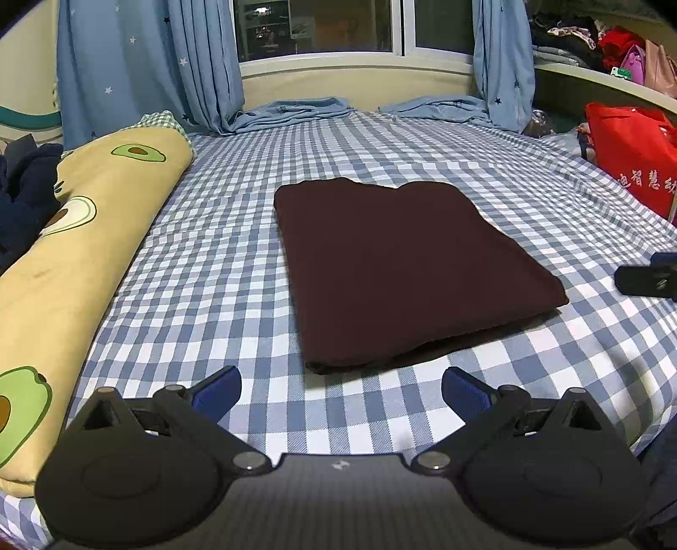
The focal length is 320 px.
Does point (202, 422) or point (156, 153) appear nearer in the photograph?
point (202, 422)

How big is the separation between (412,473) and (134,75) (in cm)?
162.5

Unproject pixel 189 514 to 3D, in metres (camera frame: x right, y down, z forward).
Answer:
(-0.027, 0.039, 0.039)

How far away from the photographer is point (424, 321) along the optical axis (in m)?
0.261

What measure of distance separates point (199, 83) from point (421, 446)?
1.377 metres

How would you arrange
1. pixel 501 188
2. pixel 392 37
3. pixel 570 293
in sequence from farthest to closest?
1. pixel 392 37
2. pixel 501 188
3. pixel 570 293

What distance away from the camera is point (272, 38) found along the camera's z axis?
1119mm

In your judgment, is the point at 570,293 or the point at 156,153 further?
the point at 156,153

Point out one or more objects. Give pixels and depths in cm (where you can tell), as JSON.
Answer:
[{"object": "long pillow", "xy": [76, 253], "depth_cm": 29.5}, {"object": "folded garment", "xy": [405, 270], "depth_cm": 31.6}, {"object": "bag", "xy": [635, 160]}, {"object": "window", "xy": [338, 25]}, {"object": "bed", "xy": [220, 270], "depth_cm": 38.7}]

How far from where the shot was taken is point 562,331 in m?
0.277

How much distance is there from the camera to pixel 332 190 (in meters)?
0.472

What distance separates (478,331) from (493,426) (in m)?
0.240

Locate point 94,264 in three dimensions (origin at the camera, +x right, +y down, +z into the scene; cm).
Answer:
(-33.1, -3.7, 31.7)

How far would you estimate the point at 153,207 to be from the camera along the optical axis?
0.514 meters

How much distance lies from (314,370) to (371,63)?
4.911 ft

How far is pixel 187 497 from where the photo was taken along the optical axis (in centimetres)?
4.4

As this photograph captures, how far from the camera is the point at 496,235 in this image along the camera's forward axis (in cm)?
37.1

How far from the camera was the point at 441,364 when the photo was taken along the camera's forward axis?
26.0cm
